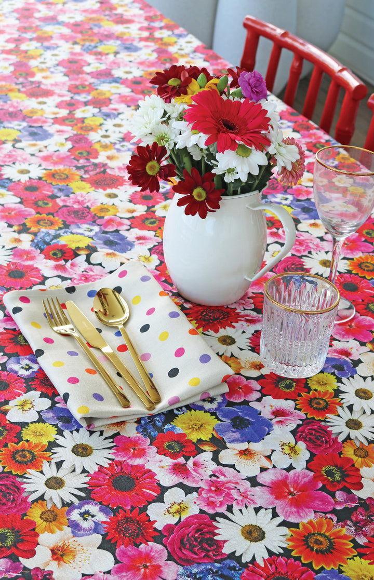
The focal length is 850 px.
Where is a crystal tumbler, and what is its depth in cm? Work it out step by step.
Location: (297, 323)
Endpoints: (289, 376), (304, 273)
Span in pixels = √((304 − 289)² + (376 − 273)²) = 104 px
True span ≈ 12.3 cm
Distance from the camera = focal length × true span / span in pixels = 850 × 12.3 / 104 = 100.5 cm
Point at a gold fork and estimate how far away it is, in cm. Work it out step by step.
Location: (70, 329)
Endpoints: (43, 300), (129, 405)
Span in pixels = √((129 − 43)² + (405 − 300)²) = 136 px
True span ≈ 16.6 cm
Distance from the camera = focal length × true span / span in pixels = 850 × 16.6 / 136 = 103.8 cm
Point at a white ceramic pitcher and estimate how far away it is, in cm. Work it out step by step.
Location: (221, 248)
Endpoints: (170, 275), (288, 213)
Span in pixels = √((288 − 170)² + (275 − 213)²) = 133 px
True span ≈ 16.6 cm
Distance from the camera = focal length × true span / span in pixels = 850 × 16.6 / 133 = 106.1 cm
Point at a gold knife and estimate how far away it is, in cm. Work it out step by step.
Location: (106, 351)
Endpoints: (66, 302), (153, 409)
Span in pixels = √((153 − 66)² + (409 − 302)²) = 138 px
True span ≈ 16.6 cm
Distance from the camera = focal length × true span / span in pixels = 850 × 16.6 / 138 = 102.2 cm
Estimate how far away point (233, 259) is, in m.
1.060
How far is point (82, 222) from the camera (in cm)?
129.0
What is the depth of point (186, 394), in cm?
96.8
